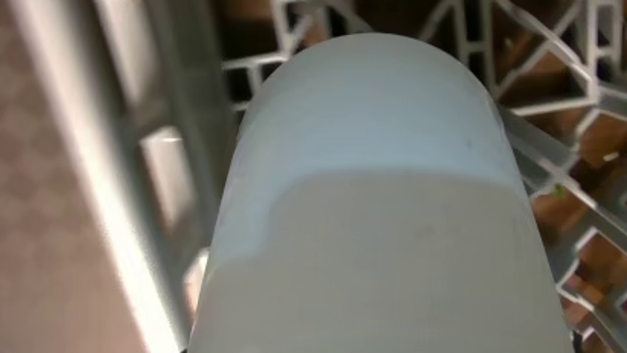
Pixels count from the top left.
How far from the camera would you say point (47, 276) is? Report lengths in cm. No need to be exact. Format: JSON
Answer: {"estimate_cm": 24}
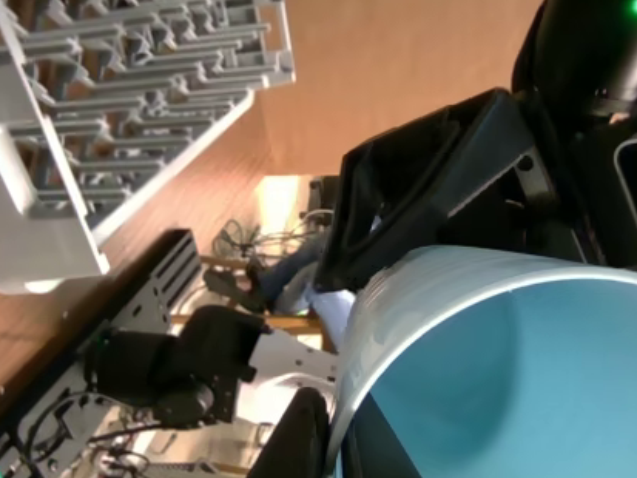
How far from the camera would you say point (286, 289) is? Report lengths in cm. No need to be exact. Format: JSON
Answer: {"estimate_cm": 205}
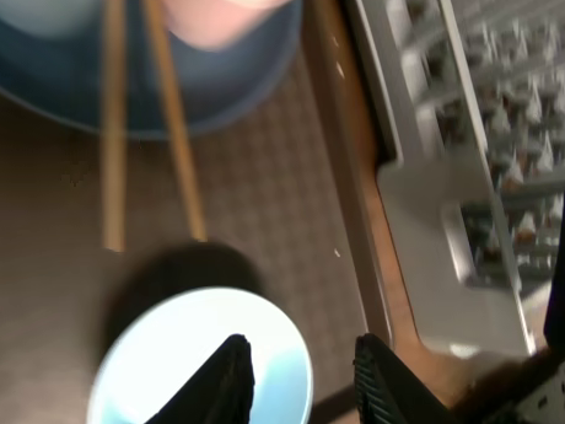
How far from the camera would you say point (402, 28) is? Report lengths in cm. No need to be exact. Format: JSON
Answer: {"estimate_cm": 27}
